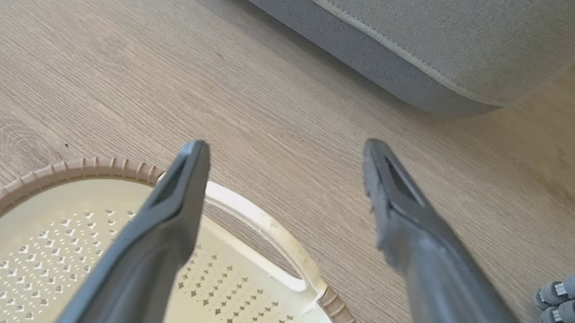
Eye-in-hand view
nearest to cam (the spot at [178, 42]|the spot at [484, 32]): the spot at [484, 32]
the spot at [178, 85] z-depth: 44.1 centimeters
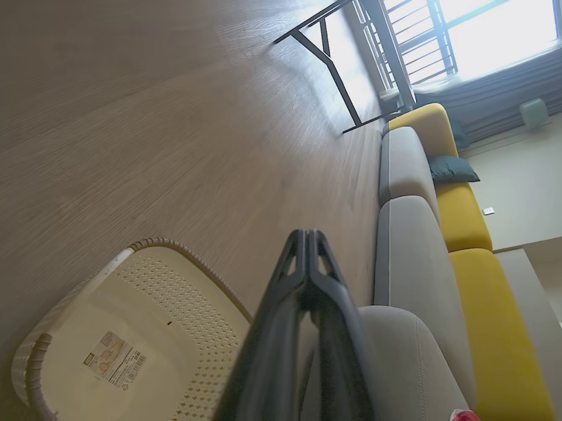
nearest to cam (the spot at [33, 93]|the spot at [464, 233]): the spot at [33, 93]
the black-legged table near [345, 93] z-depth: 160.1 centimeters
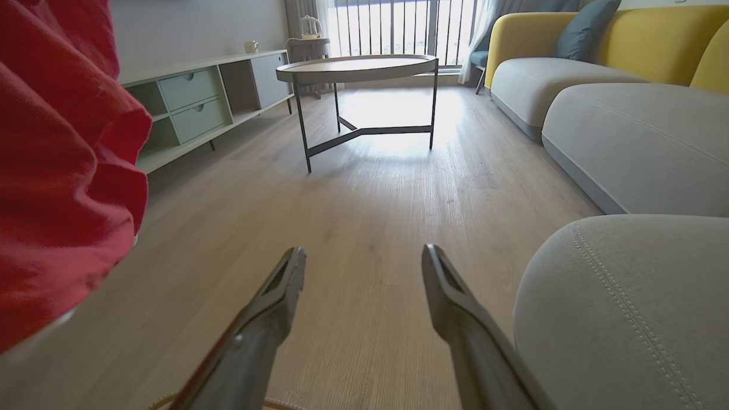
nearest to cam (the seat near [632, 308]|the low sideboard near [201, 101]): the seat
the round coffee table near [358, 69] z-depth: 121.1 centimeters
